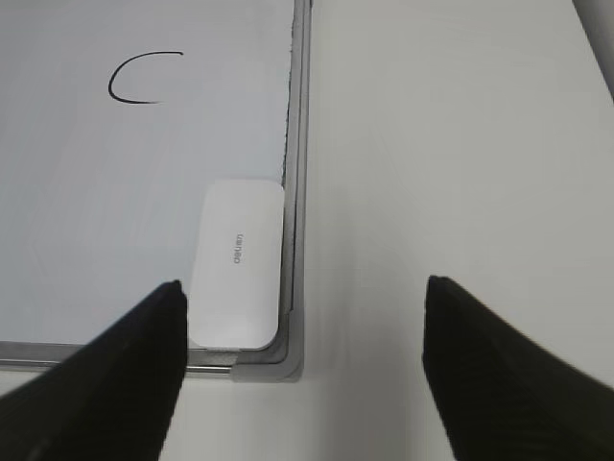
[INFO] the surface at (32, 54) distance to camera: 470 mm
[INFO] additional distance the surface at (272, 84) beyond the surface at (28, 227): 79 mm
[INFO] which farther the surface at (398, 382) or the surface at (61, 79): the surface at (61, 79)
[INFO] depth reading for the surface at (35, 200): 384 mm
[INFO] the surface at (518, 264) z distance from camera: 364 mm
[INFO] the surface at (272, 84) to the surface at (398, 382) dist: 287 mm
